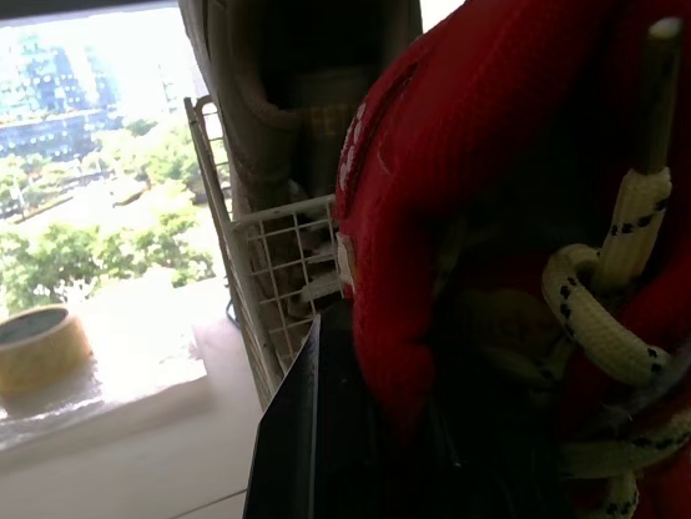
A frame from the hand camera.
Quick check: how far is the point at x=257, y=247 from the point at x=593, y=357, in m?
around 0.150 m
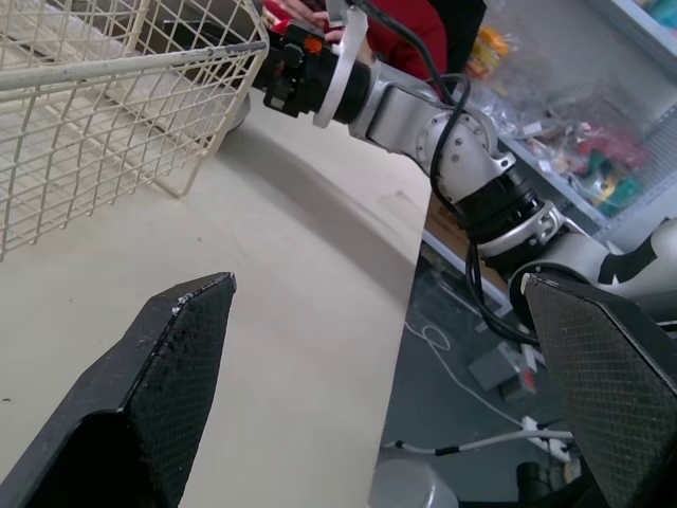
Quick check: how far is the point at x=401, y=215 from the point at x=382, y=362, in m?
around 0.204 m
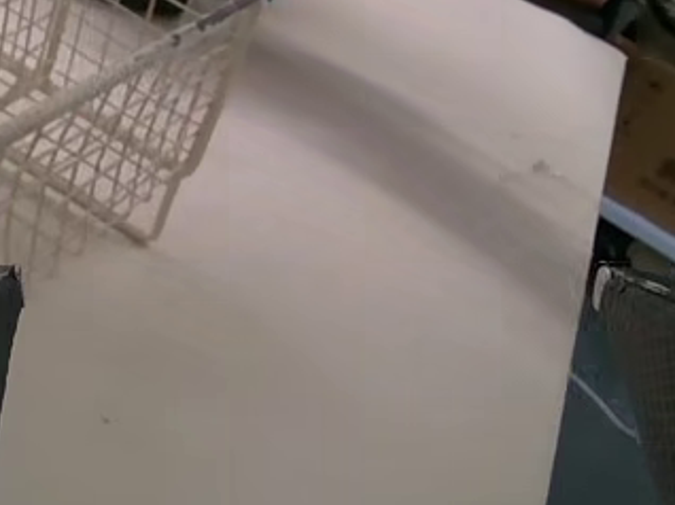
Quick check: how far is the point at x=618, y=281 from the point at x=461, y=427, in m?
around 0.217 m
